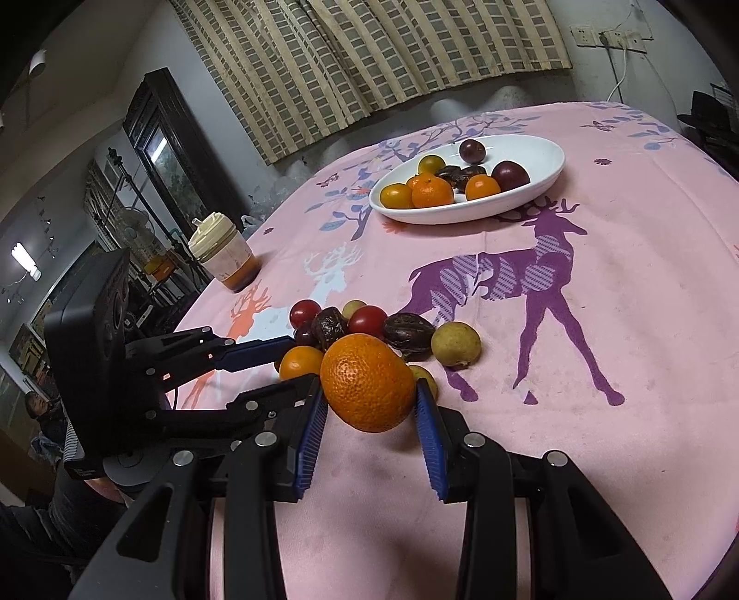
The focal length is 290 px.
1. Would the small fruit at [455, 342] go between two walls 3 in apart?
yes
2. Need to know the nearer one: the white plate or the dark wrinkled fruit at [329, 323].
Pretty sure it's the dark wrinkled fruit.
